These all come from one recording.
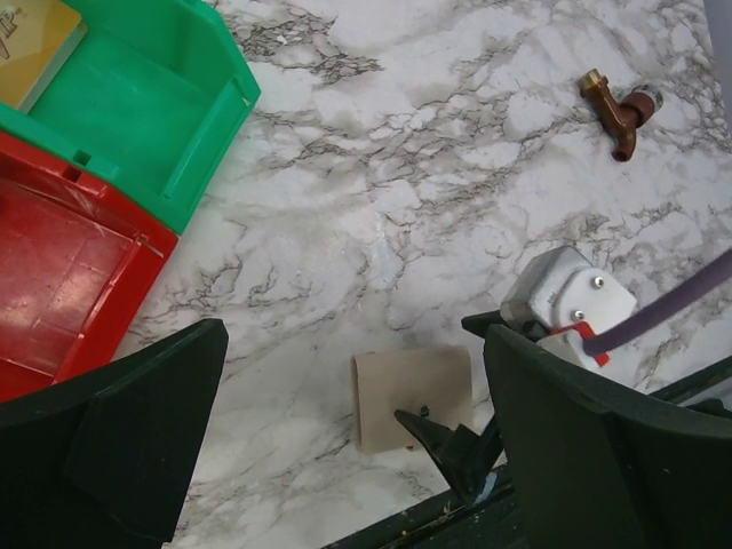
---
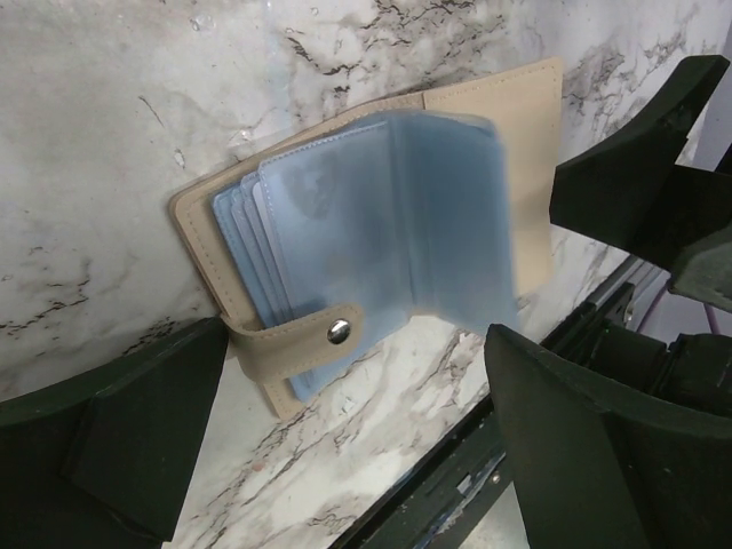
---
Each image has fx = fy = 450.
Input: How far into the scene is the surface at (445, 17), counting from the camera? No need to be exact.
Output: 183 mm
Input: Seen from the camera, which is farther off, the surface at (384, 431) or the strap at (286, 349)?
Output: the surface at (384, 431)
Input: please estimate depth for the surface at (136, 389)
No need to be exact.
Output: 94 mm
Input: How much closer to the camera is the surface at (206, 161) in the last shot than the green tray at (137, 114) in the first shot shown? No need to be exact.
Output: 174 mm
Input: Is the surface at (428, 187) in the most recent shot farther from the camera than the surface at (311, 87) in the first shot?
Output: no
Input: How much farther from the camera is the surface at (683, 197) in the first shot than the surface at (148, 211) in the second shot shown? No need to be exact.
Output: 448 mm
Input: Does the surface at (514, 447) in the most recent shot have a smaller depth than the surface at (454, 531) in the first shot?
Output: yes
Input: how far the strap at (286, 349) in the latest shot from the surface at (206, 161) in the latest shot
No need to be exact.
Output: 64 mm
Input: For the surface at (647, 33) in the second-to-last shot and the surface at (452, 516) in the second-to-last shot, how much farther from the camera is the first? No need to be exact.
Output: 177 mm
